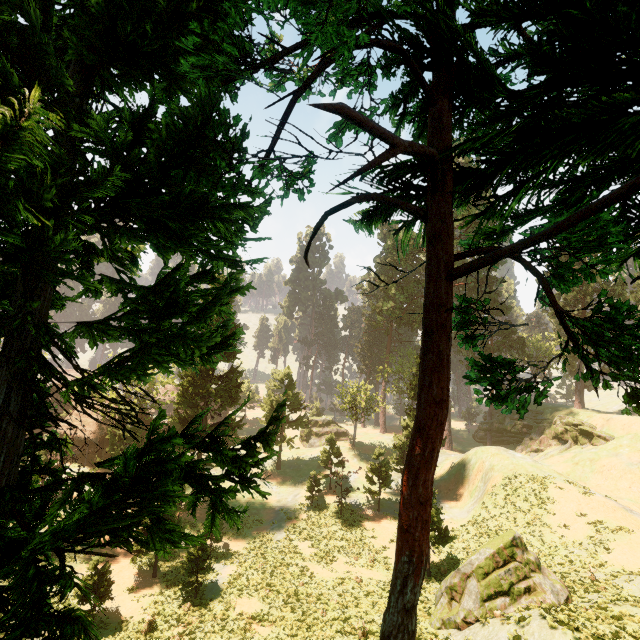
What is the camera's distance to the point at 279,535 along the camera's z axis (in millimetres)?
28703

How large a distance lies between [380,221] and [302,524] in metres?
30.8

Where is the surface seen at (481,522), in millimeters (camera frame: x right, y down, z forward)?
(14462, 18134, 28656)

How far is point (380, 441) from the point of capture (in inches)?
2215

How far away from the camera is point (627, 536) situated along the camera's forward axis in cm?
2212

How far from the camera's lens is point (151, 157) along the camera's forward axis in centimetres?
418

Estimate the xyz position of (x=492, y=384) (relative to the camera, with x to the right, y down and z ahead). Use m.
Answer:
(3.72, 1.39, 6.90)

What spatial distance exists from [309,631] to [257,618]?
280cm

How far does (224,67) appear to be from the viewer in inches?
224

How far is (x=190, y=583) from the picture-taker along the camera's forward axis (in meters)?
18.9

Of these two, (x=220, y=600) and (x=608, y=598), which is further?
(x=220, y=600)

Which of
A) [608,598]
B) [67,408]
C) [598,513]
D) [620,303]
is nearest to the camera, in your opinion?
[620,303]

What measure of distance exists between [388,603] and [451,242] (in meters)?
6.71

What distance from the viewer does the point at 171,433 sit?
10.2 ft

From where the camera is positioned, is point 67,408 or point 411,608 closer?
point 411,608

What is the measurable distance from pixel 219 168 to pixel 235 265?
4.85 feet

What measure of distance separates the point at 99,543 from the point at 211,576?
2328cm

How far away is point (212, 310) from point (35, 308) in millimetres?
2575

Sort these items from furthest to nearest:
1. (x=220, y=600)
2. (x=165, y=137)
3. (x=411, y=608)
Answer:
(x=220, y=600), (x=411, y=608), (x=165, y=137)

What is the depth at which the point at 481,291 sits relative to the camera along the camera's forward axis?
5356 centimetres

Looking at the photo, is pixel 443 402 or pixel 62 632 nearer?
pixel 62 632

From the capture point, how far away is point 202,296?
646 centimetres

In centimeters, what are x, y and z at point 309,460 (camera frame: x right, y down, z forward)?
(-154, 2055, 4681)
